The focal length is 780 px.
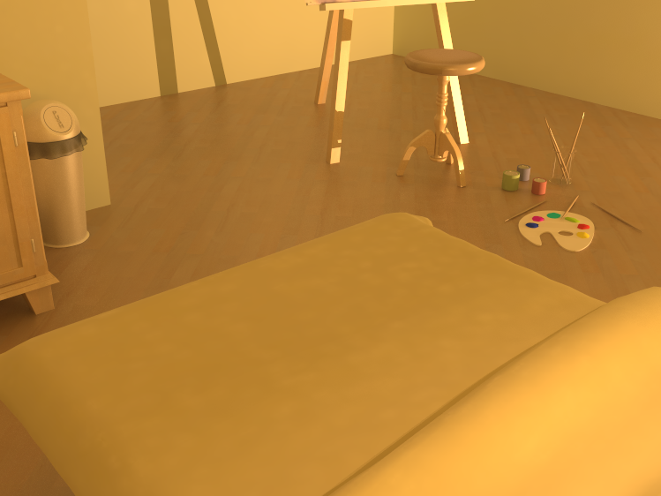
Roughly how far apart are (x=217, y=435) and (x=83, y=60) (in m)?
2.11

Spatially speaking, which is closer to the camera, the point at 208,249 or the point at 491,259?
the point at 491,259

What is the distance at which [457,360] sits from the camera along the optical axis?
5.00 ft

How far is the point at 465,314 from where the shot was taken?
1.68m

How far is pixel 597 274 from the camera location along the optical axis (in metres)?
2.76

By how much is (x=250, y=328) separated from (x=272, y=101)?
329 centimetres

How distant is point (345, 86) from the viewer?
3.69 m

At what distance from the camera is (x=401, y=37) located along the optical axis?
231 inches

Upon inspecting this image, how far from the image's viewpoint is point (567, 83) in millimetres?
4870

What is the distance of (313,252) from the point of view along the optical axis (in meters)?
1.94

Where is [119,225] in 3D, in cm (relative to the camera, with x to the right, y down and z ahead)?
(-83, -9, 310)

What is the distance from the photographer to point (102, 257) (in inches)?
112

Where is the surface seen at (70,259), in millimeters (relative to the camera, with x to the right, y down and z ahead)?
(-939, 43, 2825)

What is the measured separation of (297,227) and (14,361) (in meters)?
1.65

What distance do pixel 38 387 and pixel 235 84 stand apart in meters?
3.88

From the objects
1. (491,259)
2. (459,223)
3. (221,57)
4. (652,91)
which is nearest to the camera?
(491,259)

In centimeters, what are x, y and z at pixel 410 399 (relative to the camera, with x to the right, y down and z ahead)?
(14, 27, 141)

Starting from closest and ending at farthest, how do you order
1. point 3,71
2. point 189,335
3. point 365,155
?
1. point 189,335
2. point 3,71
3. point 365,155

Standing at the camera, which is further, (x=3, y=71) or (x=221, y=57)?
(x=221, y=57)

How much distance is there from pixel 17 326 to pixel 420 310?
4.49ft

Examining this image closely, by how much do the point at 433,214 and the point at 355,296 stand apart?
5.07 feet

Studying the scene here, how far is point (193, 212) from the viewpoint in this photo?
3.22m

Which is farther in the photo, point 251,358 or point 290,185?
point 290,185
